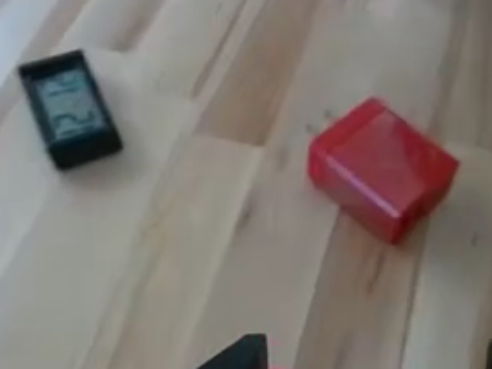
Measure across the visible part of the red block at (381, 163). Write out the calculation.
Physical size ≈ 5.0 cm
Endpoints: (345, 211), (411, 126)
Apparent size = sqrt((411 - 345)^2 + (211 - 126)^2) = 108 px
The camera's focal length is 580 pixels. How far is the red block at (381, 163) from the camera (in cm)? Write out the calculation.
Distance = focal length * physical size / apparent size = 580 * 5.0 / 108 = 26.9 cm
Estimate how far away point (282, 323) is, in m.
0.249
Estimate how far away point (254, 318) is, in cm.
25.0
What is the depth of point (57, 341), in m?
0.241
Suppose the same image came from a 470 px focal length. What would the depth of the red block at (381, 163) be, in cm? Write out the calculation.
Distance = focal length * physical size / apparent size = 470 * 5.0 / 108 = 21.8 cm
